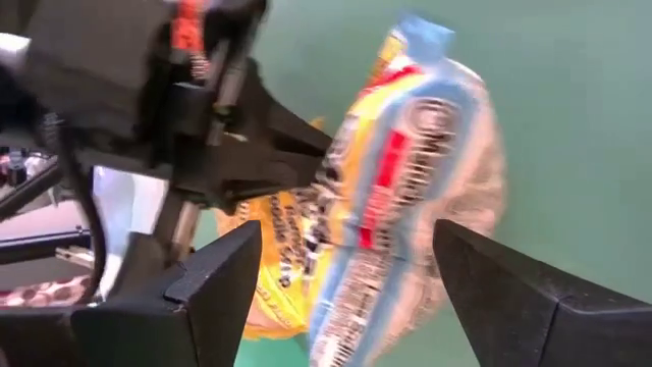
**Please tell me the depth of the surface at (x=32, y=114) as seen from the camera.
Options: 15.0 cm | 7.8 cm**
15.0 cm

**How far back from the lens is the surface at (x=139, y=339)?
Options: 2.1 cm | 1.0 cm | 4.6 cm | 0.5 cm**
4.6 cm

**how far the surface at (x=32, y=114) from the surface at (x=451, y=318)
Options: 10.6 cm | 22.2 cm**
22.2 cm

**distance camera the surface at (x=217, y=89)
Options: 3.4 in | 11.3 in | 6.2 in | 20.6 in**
6.2 in

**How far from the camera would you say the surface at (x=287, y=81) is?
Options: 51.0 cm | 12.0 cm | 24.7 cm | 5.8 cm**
24.7 cm

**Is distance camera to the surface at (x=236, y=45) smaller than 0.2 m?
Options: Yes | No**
Yes

